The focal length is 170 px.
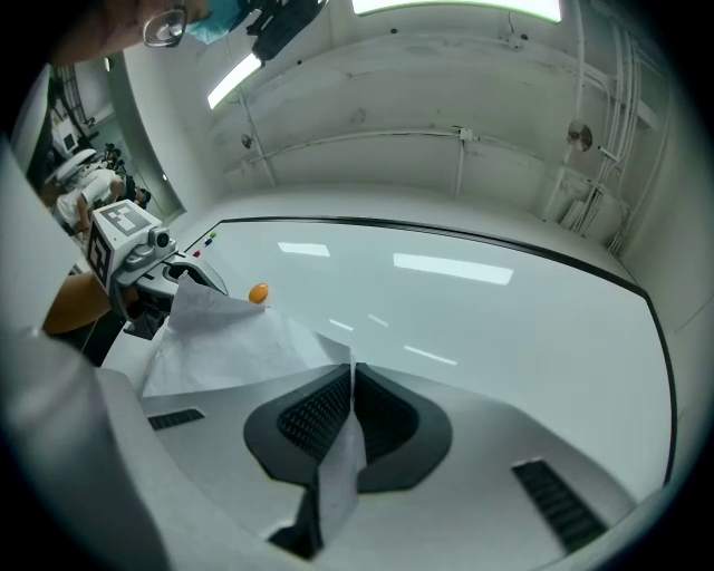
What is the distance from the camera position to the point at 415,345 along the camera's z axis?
0.13 meters

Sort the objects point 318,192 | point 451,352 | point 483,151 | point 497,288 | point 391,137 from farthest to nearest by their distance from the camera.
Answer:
point 318,192 > point 391,137 > point 483,151 > point 497,288 > point 451,352

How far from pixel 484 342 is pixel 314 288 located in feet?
0.58

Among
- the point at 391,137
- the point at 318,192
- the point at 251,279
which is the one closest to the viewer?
the point at 251,279

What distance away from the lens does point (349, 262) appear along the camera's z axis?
20.6cm

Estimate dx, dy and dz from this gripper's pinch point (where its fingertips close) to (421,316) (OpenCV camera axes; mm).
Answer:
(65, -24, 39)

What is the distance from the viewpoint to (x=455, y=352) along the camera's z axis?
118 mm

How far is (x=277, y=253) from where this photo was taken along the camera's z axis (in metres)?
0.26

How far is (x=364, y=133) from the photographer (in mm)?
1102

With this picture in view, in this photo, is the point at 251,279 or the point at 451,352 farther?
the point at 251,279

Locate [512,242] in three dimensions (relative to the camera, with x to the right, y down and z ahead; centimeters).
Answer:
(20.8, -5.6, 17.4)

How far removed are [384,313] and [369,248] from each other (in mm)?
101

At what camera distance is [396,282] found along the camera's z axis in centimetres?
17.5

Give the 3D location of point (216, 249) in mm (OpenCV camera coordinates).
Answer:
(-368, -93, 363)

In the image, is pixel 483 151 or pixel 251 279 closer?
pixel 251 279

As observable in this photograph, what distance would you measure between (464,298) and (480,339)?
0.04 meters

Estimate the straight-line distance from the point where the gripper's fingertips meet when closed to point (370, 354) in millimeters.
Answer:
32

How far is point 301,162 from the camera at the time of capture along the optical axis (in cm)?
163.0

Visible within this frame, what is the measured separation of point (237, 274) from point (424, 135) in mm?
1458

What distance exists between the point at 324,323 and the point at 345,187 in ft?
5.55

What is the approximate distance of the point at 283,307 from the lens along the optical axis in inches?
7.21

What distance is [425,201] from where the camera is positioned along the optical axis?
1.17m

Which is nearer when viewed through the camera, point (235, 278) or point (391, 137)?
point (235, 278)

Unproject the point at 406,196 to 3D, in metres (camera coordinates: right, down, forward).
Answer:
(0.401, -0.711, 1.245)

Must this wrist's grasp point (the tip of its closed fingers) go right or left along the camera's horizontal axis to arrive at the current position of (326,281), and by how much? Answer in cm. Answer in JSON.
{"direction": "left", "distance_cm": 2.9}

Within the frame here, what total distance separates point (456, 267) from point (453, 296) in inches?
1.63
